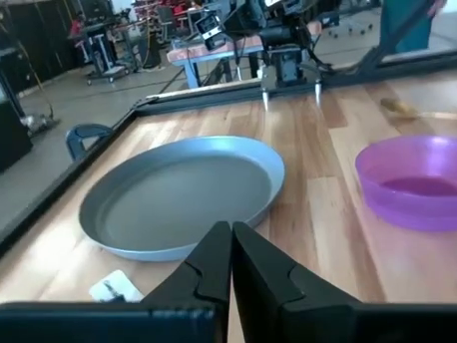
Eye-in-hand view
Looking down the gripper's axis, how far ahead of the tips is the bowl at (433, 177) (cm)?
22.7 centimeters
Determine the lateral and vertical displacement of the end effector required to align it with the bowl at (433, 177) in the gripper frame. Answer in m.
0.231 meters right, 0.057 meters down
